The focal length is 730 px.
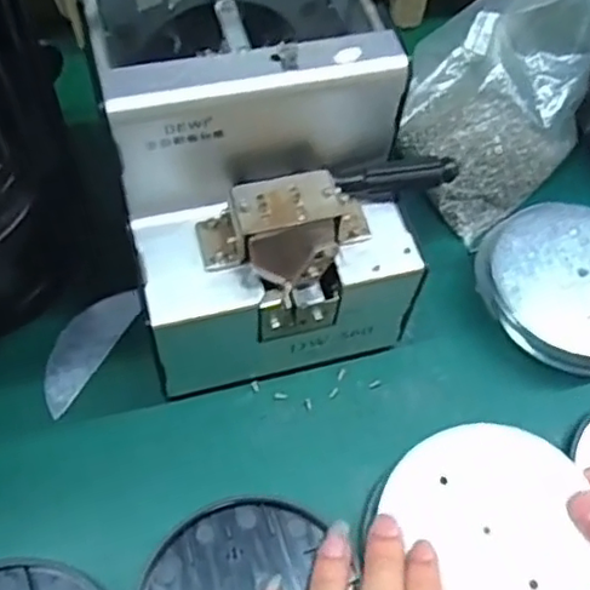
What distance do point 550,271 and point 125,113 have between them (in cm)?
23.3

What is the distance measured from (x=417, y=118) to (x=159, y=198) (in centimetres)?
19.5

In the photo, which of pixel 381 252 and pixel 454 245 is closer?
pixel 381 252

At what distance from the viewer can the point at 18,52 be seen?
9.88 inches

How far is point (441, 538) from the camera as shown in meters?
0.32

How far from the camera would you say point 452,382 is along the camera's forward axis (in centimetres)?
38.0

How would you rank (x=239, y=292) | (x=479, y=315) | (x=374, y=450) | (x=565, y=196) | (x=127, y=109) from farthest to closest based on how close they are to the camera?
1. (x=565, y=196)
2. (x=479, y=315)
3. (x=374, y=450)
4. (x=239, y=292)
5. (x=127, y=109)

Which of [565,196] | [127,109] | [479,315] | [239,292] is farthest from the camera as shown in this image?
[565,196]

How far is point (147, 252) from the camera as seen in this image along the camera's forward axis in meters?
0.32

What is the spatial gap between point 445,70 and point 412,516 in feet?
0.90

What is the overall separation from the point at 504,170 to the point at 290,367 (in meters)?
0.18

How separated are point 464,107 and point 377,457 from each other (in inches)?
8.85

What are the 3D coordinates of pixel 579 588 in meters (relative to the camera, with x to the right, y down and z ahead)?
(0.116, 0.120, 0.297)

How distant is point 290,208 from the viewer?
11.96 inches

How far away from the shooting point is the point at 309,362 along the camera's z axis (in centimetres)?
37.9

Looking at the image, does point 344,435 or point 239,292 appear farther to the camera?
point 344,435

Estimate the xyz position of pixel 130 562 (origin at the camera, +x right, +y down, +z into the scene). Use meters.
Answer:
(-0.073, 0.119, 0.327)

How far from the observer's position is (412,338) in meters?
0.39

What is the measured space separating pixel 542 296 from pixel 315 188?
0.14 m

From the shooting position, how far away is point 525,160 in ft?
1.45

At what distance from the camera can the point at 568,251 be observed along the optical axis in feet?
1.28

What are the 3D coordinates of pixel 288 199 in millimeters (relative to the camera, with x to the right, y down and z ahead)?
(-3, -40, 305)
